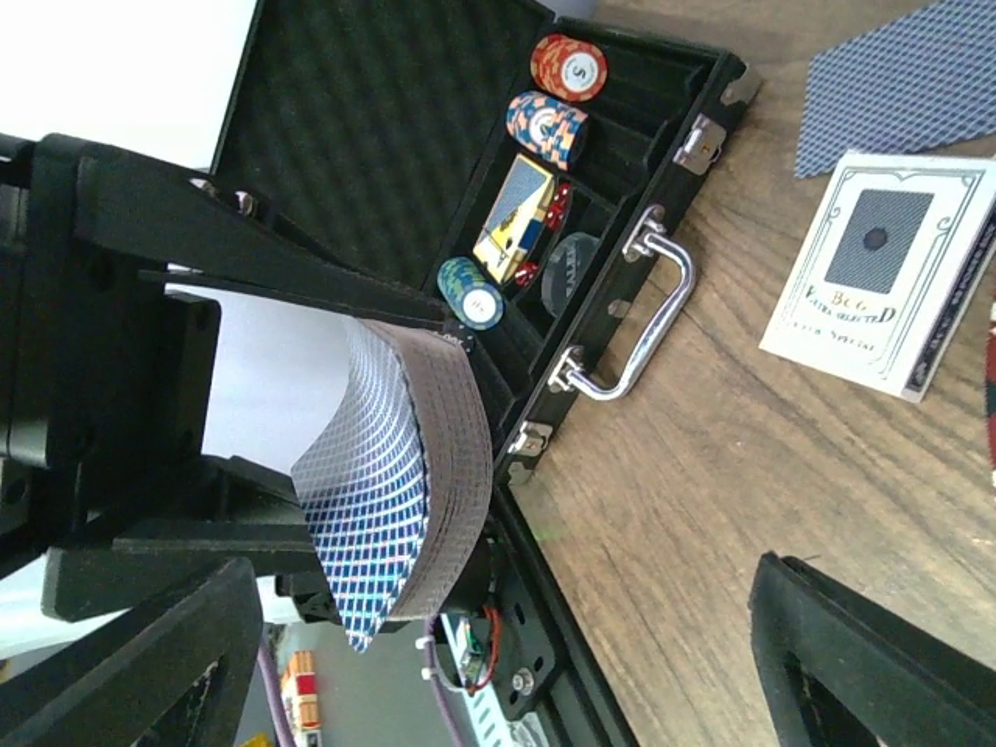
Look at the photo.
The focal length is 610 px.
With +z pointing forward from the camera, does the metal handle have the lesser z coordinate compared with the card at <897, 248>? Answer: No.
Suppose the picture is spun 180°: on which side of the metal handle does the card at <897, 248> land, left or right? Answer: Left.
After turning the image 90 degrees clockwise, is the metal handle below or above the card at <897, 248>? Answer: Above.
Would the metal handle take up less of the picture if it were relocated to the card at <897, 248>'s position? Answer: No.
